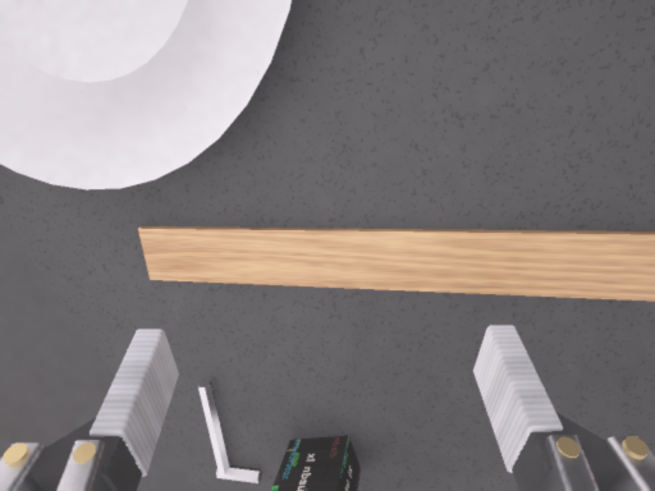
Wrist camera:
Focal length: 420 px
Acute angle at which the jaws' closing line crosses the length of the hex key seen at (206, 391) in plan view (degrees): 85 deg
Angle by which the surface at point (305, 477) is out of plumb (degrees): 0 deg
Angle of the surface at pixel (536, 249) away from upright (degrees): 90 deg
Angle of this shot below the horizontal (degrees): 65 deg
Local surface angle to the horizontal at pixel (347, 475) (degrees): 89 deg
